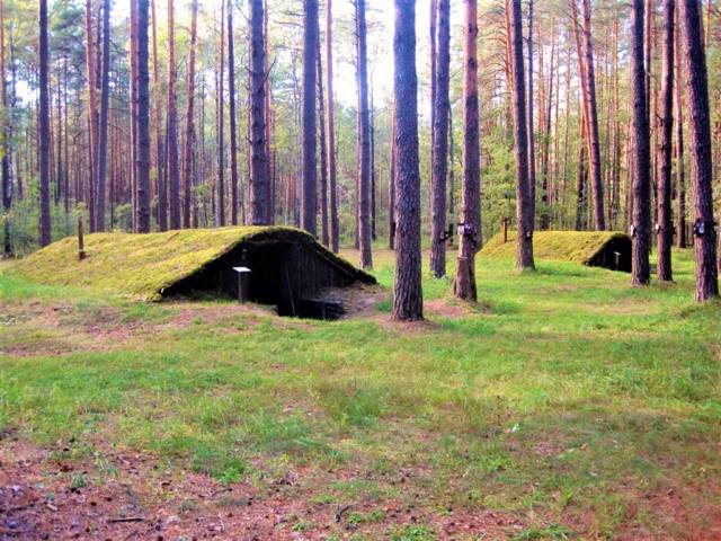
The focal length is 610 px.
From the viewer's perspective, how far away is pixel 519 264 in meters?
18.3

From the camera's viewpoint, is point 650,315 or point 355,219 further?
point 355,219

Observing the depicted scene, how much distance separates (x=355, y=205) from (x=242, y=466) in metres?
43.0

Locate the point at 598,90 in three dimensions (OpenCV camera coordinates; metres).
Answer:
(13.82, -10.42, 35.22)

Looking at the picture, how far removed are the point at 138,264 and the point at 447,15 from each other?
10.2 meters

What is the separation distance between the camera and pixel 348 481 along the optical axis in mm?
4082

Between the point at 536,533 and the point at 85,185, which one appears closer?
the point at 536,533

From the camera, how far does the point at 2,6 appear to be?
2919 centimetres

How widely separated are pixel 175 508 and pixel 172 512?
1.6 inches

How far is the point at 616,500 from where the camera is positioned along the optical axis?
3.75m

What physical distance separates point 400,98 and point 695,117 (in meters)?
5.35

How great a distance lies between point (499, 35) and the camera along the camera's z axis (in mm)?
27234

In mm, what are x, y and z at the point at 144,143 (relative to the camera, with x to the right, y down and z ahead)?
(-6673, -3920, 18781)

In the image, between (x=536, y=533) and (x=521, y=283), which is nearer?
(x=536, y=533)

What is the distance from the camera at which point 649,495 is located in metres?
3.85

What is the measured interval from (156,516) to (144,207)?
16.8 metres

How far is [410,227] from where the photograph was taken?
9.58m

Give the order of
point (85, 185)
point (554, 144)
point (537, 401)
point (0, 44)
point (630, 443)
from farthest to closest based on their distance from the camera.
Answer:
point (85, 185)
point (554, 144)
point (0, 44)
point (537, 401)
point (630, 443)

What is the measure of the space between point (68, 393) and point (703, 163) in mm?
10536

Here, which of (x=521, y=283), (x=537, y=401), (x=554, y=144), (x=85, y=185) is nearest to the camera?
(x=537, y=401)

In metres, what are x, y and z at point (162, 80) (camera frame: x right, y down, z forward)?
(-11.89, -11.42, 36.53)

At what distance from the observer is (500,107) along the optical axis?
1236 inches

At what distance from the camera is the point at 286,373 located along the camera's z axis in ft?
22.7
